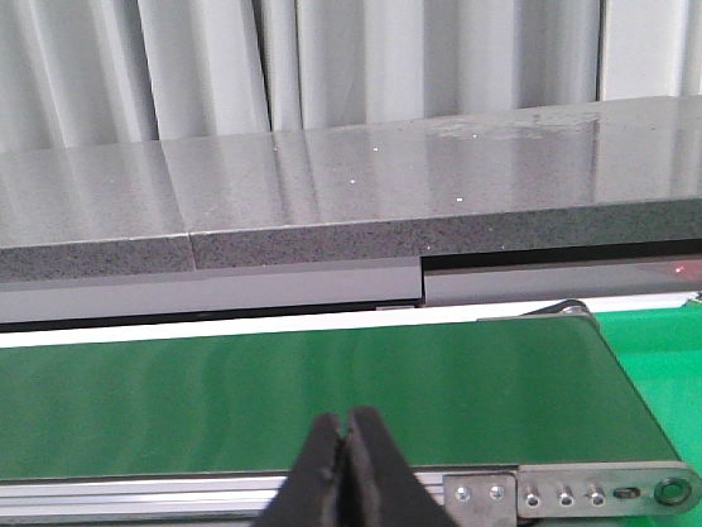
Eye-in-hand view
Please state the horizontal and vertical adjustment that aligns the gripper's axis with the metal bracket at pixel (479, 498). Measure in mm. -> right: 62 / down: 127
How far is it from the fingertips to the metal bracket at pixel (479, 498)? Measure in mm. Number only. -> 203
